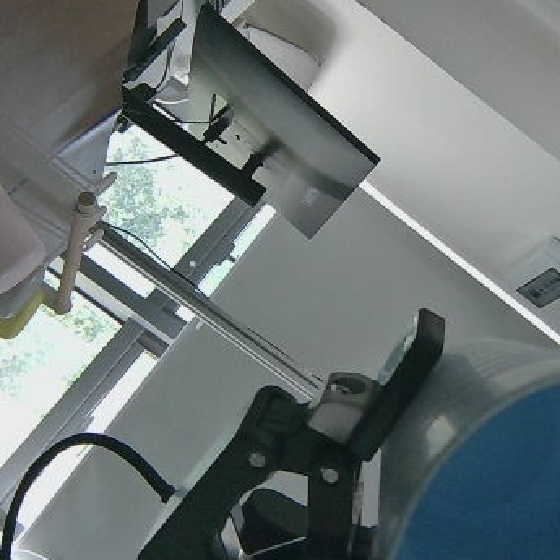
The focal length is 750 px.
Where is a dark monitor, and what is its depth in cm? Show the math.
Location: (270, 145)
Edge pixels: (189, 80), (334, 210)
Apparent size = √((334 - 189)² + (210 - 80)²) = 195 px
Physical size ≈ 31.2 cm
Depth = focal length × physical size / apparent size = 750 × 31.2 / 195 = 120.0 cm
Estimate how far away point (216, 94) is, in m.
1.188
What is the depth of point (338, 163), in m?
1.089
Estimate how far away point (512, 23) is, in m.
2.498
